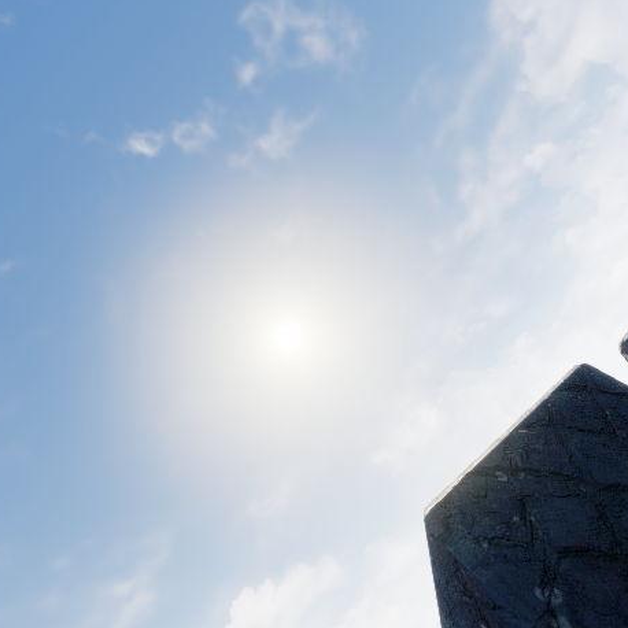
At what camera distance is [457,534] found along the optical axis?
4.82 feet

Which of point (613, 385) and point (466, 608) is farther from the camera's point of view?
point (613, 385)

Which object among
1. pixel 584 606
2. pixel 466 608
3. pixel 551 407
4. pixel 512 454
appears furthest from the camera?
pixel 551 407

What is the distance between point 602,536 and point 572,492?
0.54 ft

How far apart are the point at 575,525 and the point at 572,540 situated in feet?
0.21

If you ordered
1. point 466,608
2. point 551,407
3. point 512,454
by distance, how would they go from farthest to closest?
point 551,407, point 512,454, point 466,608

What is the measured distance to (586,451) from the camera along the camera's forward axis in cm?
176

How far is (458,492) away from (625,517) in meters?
0.59

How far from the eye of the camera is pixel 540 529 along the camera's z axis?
148 centimetres

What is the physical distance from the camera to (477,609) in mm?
1452

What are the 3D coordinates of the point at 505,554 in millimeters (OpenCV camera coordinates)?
(634, 780, 1415)

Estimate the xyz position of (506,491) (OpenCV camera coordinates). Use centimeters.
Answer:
(72, 65, 160)

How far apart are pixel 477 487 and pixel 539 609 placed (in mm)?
401

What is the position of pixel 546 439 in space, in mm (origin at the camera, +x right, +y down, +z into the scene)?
(989, 524, 1801)

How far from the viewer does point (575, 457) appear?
5.69ft

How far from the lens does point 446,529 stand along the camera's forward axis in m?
1.49

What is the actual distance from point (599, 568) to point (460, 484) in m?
0.48

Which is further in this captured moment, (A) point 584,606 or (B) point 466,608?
(B) point 466,608

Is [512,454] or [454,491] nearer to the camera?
[454,491]

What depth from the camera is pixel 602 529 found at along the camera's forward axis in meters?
1.49

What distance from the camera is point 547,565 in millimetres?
1391

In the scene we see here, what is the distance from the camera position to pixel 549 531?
1483 millimetres

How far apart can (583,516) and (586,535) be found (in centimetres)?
7
